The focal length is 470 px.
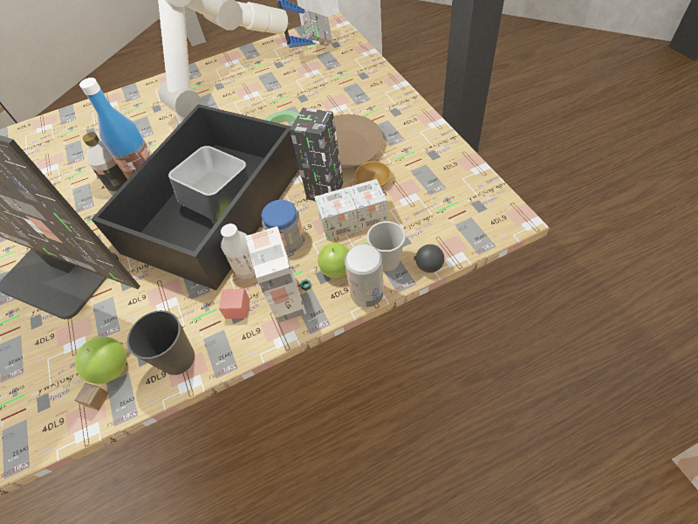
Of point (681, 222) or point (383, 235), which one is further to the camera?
point (681, 222)

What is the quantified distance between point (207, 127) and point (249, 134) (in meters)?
0.129

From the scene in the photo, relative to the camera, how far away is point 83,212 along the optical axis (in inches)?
44.42

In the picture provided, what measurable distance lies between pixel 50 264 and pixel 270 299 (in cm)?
53.8

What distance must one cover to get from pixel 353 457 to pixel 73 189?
1142 millimetres

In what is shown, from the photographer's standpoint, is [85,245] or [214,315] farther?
[214,315]

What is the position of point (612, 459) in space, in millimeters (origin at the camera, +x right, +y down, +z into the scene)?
(821, 617, 1471)

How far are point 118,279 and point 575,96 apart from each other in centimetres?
242.5

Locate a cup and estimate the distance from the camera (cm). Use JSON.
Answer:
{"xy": [158, 340], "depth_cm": 86.7}

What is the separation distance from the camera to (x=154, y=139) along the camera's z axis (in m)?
1.260

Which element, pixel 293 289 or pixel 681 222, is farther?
pixel 681 222

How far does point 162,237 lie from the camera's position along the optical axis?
1.057 metres

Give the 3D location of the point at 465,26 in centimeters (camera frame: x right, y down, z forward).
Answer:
(42.9, -86.6, 173.6)

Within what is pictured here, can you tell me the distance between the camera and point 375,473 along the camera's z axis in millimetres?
1511

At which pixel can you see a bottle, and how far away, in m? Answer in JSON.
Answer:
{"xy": [117, 131], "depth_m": 0.964}

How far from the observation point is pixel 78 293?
98.1cm

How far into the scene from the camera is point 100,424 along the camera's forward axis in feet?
2.718

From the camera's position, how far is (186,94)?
112.3 cm

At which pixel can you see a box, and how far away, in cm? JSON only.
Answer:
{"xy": [317, 152], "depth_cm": 94.7}

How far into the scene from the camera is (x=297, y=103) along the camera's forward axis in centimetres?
129.1
